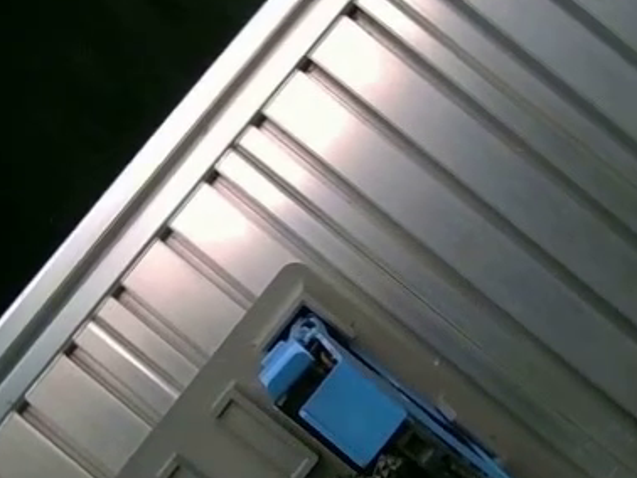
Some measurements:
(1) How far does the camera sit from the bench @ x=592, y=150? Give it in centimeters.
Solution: I'd estimate 36.1 centimeters.
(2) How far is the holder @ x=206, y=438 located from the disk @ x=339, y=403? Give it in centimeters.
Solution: Straight line: 16.6 centimeters.
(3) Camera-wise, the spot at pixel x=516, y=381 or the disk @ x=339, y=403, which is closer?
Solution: The disk @ x=339, y=403 sits closer.
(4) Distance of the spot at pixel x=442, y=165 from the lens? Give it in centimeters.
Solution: Its depth is about 36.1 centimeters.
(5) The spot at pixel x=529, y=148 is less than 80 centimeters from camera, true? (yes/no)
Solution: yes
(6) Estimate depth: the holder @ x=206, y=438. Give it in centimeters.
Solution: Approximately 34.4 centimeters.
